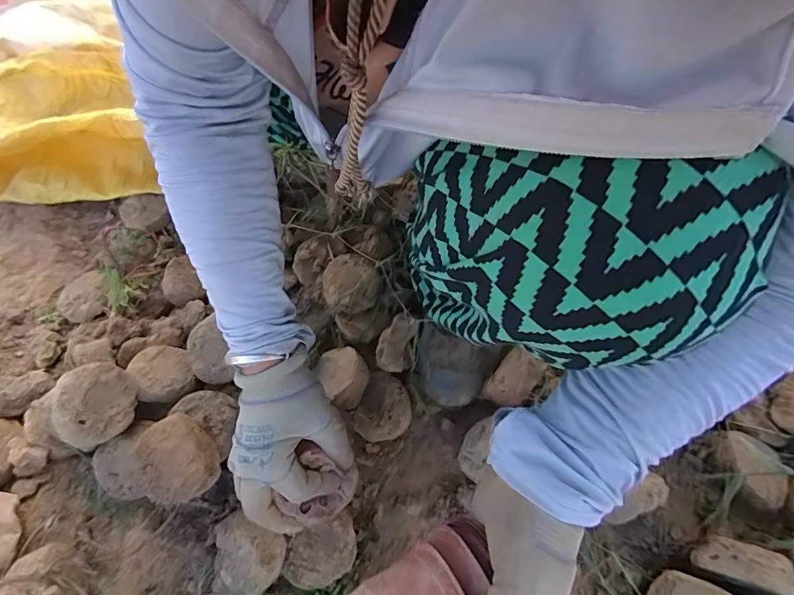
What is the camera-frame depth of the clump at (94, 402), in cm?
40.2
